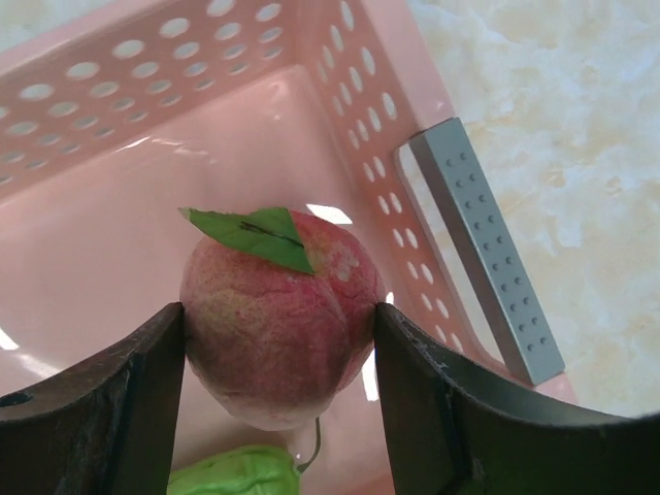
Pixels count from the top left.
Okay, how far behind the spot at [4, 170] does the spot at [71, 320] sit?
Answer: around 3.3 cm
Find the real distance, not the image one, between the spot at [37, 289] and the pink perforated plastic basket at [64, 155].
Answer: around 6.3 cm
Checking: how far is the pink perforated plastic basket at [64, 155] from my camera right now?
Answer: around 17.2 cm
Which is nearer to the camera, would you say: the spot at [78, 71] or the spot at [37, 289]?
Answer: the spot at [78, 71]
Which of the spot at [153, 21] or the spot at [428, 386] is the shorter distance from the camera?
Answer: the spot at [428, 386]
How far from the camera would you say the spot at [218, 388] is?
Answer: around 12.7 cm
